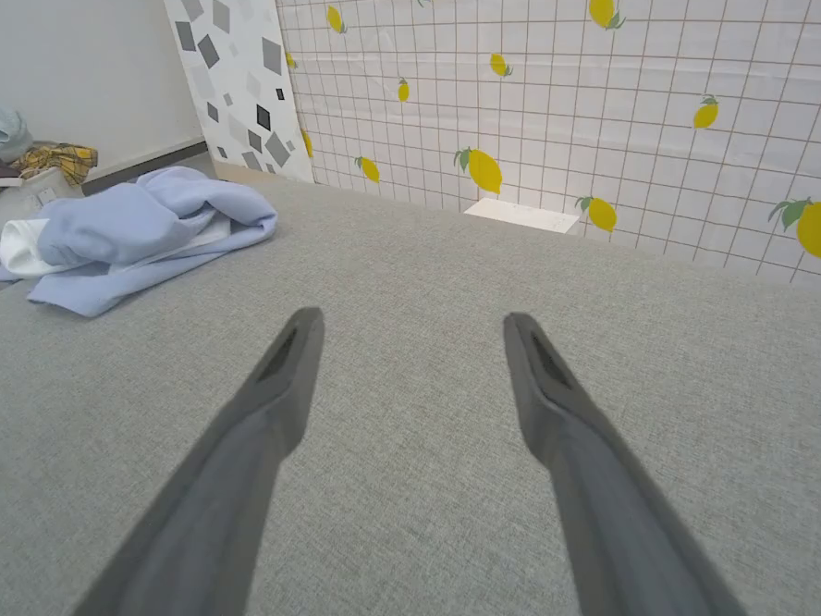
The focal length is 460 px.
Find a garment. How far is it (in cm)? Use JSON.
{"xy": [119, 233], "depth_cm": 36.8}
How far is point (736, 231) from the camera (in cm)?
75.3
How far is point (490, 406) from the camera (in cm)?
24.5
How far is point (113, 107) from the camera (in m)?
1.75
